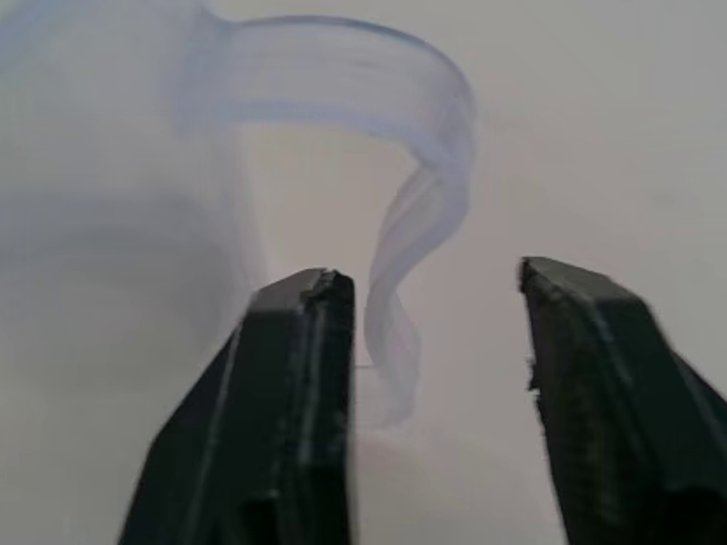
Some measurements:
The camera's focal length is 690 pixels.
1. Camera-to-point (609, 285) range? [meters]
0.078 m
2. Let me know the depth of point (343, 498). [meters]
0.061 m
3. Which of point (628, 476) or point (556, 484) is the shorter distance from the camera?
Point (628, 476)
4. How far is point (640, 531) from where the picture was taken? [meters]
0.058 m
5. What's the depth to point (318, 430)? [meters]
0.061 m
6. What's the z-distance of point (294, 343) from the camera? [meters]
0.068 m
